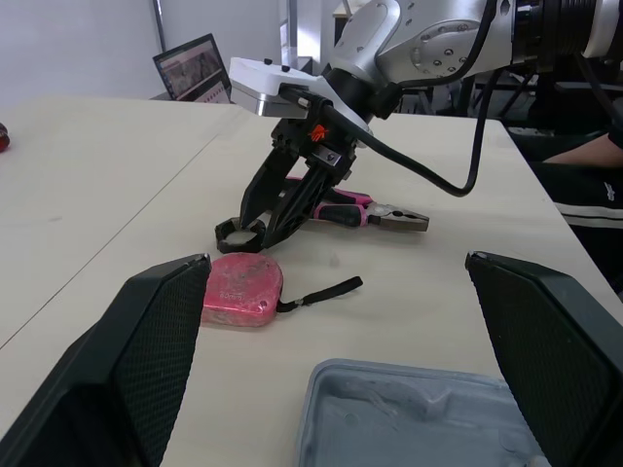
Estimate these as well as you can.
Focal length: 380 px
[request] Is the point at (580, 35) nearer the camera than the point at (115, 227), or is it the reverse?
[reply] The point at (580, 35).
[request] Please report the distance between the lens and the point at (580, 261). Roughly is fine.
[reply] Around 310mm.
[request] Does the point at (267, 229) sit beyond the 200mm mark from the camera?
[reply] Yes.
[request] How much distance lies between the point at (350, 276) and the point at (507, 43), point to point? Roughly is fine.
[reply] Around 189mm.
